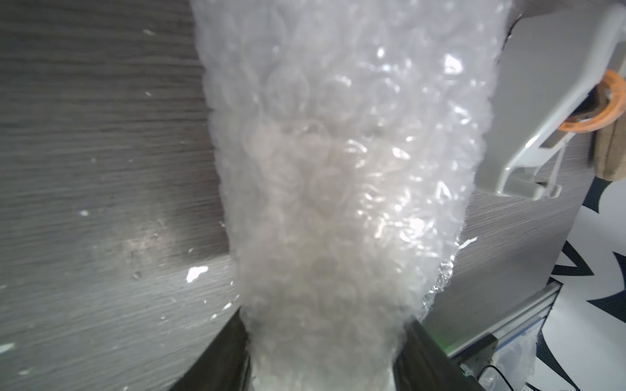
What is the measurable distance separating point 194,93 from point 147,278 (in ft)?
0.263

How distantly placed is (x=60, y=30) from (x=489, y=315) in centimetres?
43.5

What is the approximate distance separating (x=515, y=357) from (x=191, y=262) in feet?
1.847

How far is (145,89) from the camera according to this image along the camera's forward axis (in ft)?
0.260

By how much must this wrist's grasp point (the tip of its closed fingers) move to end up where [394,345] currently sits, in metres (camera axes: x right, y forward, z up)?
(0.026, -0.022, 0.002)

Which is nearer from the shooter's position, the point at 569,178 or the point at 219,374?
the point at 219,374

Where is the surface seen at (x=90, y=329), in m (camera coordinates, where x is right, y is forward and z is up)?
(-0.099, 0.096, -0.058)

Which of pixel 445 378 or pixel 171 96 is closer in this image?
pixel 445 378

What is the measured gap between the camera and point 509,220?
0.754 ft

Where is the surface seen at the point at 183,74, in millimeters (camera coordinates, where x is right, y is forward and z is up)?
(-50, 82, 41)

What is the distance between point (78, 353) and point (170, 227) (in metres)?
0.067

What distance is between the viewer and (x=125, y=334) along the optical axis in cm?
10.3

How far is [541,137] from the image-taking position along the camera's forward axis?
0.137 meters

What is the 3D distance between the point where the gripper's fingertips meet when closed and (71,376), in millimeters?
114

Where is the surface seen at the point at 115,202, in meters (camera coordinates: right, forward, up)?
(-0.079, 0.086, -0.004)

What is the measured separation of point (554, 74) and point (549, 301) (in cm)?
46.8

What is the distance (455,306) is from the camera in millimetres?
241

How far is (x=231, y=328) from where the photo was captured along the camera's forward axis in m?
0.075

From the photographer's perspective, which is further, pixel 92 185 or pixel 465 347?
pixel 465 347

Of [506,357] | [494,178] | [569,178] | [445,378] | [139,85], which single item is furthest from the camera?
[506,357]

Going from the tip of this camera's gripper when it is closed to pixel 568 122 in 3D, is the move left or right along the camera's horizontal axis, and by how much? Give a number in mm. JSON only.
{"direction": "right", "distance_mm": 155}

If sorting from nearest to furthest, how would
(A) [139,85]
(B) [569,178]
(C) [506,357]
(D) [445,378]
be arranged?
(D) [445,378]
(A) [139,85]
(B) [569,178]
(C) [506,357]

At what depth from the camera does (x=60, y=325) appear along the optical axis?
0.091 meters

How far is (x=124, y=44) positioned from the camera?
2.90 inches

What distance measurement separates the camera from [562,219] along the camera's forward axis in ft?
0.971

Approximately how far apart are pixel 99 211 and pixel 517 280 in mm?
429

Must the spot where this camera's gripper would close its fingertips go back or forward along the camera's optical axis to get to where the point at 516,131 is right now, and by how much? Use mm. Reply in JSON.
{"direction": "forward", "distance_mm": 45}
